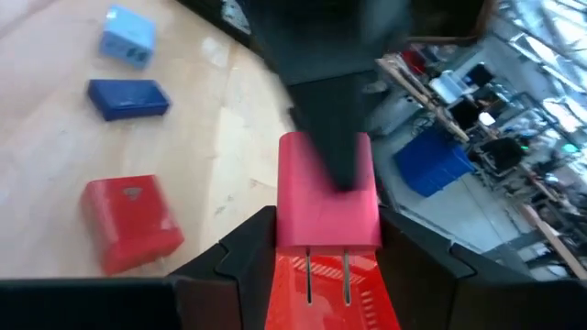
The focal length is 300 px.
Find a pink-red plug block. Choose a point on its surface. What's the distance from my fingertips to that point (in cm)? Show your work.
Where the fingertips would meet: at (323, 216), depth ≈ 10.9 cm
Pink-red plug block: at (326, 216), depth ≈ 8.9 cm
Forward = object depth − fingertip depth = 8.9 − 10.9 = -2.0 cm
Right of the fingertips ≈ -0.1 cm
Down from the fingertips ≈ -0.3 cm
Straight-line distance = √(forward² + right² + down²) = √((-2.0)² + (-0.1)² + (-0.3)²) = 2.0 cm
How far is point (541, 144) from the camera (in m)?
4.055
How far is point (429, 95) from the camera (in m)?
2.601
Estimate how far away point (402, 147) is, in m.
3.408
